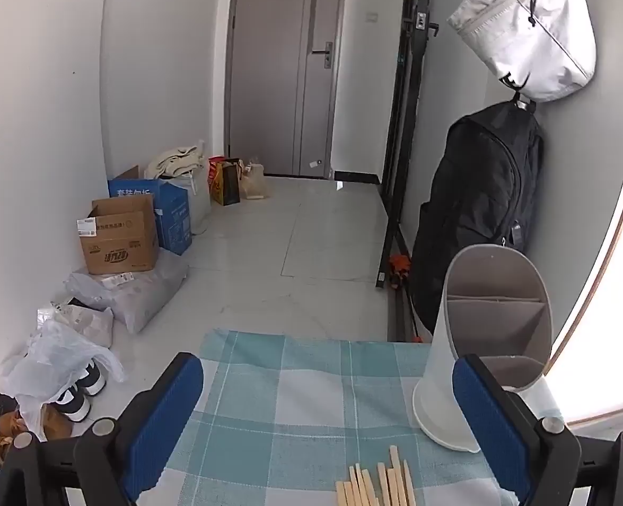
Compared to pixel (285, 505), how much farther from the lens is pixel (233, 7)?
A) 282 centimeters
B) 170 centimeters
-> B)
Tell me the distance from the viewpoint to pixel (146, 358).
A) 47 centimeters
B) 85 centimeters
-> B)
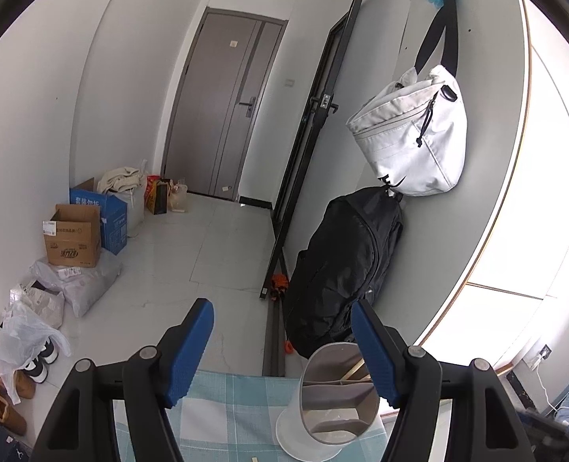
Compared to pixel (358, 364), how much farther from the lens is pixel (366, 282)?
A) 10 centimeters
B) 20 centimeters
C) 5 centimeters
D) 3 centimeters
-> B)
Tell me the distance from the viewpoint to pixel (245, 89).
A) 205 centimeters
B) 113 centimeters
C) 62 centimeters
D) 373 centimeters
-> A)
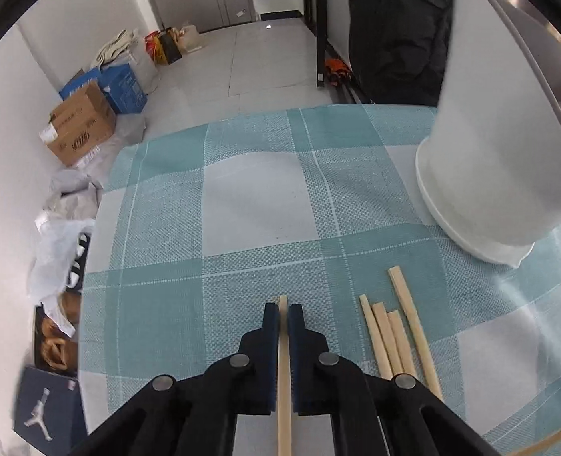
Compared to pixel (176, 373), how much farther from the lens is pixel (299, 57)?
A) 98 centimeters
B) 44 centimeters
-> A)
Tell me the distance from the viewpoint to pixel (442, 227).
A) 37 centimeters
B) 22 centimeters
C) 13 centimeters
D) 62 centimeters
-> C)
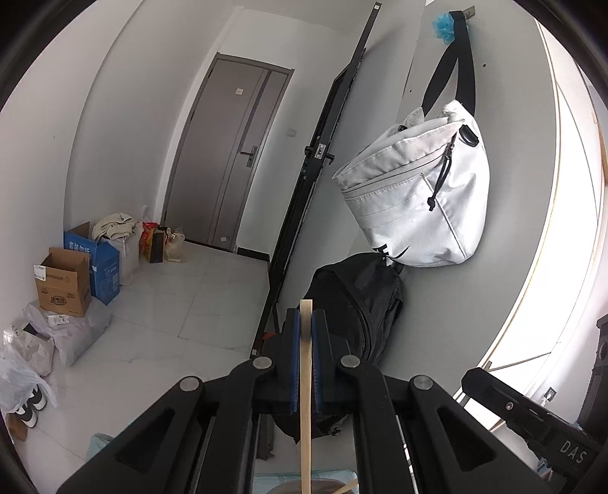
Tell me the distance from the viewpoint to pixel (339, 243).
A) 147 centimeters
B) 82 centimeters
-> B)
